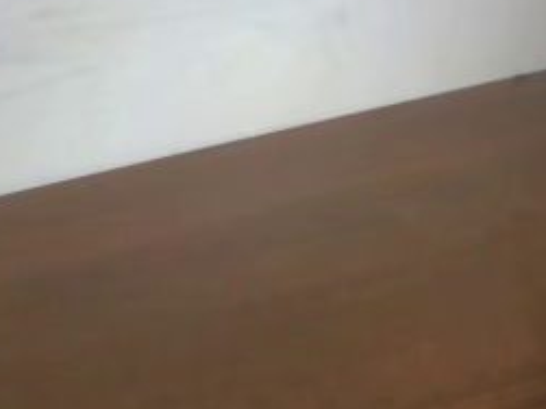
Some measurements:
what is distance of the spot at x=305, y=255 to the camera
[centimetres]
49.0
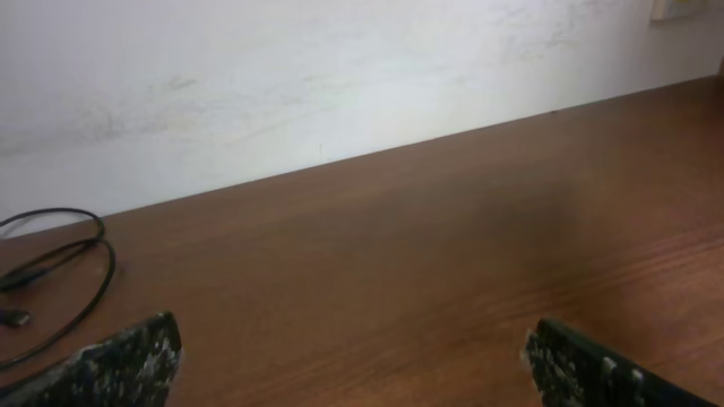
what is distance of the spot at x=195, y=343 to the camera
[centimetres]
32.6
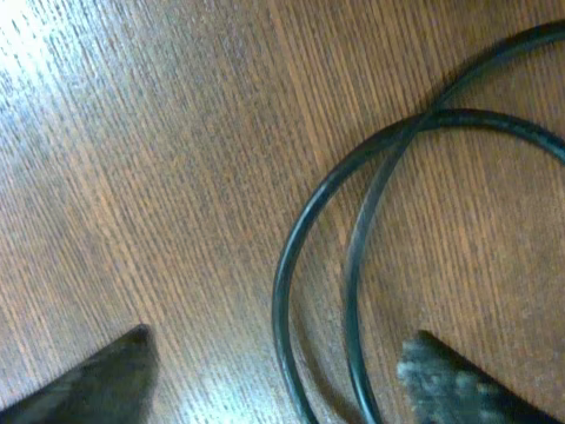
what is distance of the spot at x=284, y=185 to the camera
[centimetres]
13.1
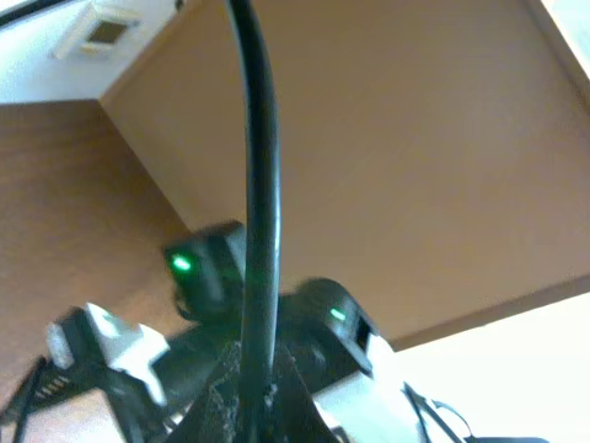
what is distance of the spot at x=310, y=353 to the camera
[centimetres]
27.6
